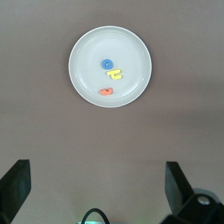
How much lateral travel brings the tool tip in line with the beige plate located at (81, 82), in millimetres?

About 69mm left, I think.

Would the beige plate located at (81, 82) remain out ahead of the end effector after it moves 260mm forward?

yes

